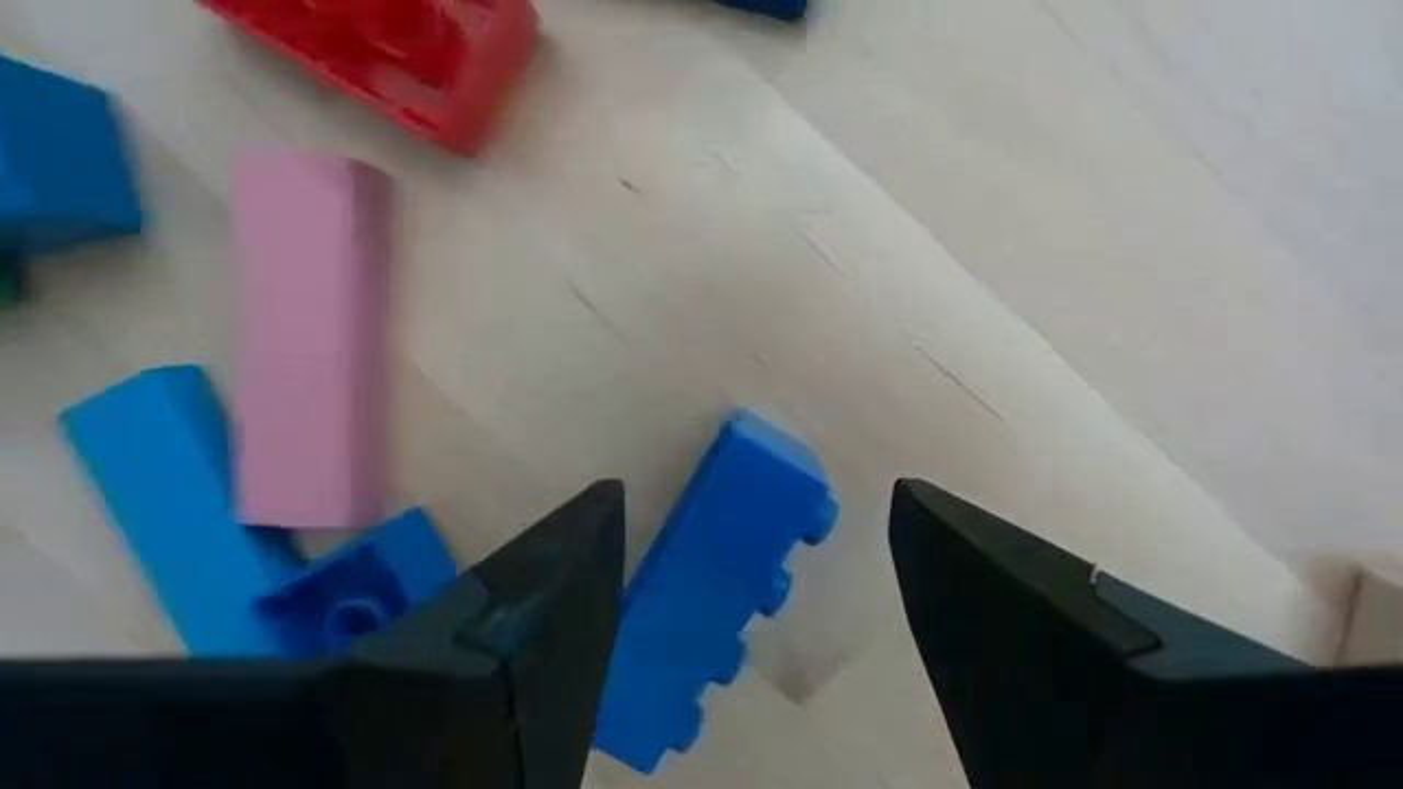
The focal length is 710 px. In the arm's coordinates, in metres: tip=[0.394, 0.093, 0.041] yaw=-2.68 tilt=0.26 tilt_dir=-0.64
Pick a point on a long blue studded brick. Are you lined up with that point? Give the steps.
Long blue studded brick: at (757, 505)
Where the gripper would land: (769, 479)
Offset right in the picture ≈ -0.002 m
Offset up in the picture ≈ -0.004 m
Picture right, in the arm's axes = (cos(yaw), sin(yaw)) = (cos(-2.68), sin(-2.68)) = (-0.895, -0.445)
Picture up, in the arm's axes = (-sin(yaw), cos(yaw)) = (0.445, -0.895)
Move = offset right × picture right + offset up × picture up = -0.002 × (-0.895, -0.445) + (-0.004) × (0.445, -0.895) = (0.000, 0.004) m
Target = tip + move = (0.394, 0.093) + (0.000, 0.004) = (0.394, 0.097) m
Length of the move = √(0.000² + 0.004²) = 0.004 m
Lined up (within 0.02 m)? 0.004 < 0.02, so yes
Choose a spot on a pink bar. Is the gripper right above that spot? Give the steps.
Pink bar: at (310, 196)
Where the gripper would land: (769, 479)
Offset right in the picture ≈ -0.090 m
Offset up in the picture ≈ 0.053 m
Picture right, in the arm's axes = (cos(yaw), sin(yaw)) = (cos(-2.68), sin(-2.68)) = (-0.895, -0.445)
Picture up, in the arm's axes = (-sin(yaw), cos(yaw)) = (0.445, -0.895)
Move = offset right × picture right + offset up × picture up = -0.090 × (-0.895, -0.445) + 0.053 × (0.445, -0.895) = (0.104, -0.007) m
Target = tip + move = (0.394, 0.093) + (0.104, -0.007) = (0.498, 0.086) m
Length of the move = √(0.104² + (-0.007)²) = 0.104 m
Lined up (within 0.02 m)? 0.104 ≥ 0.02, so no
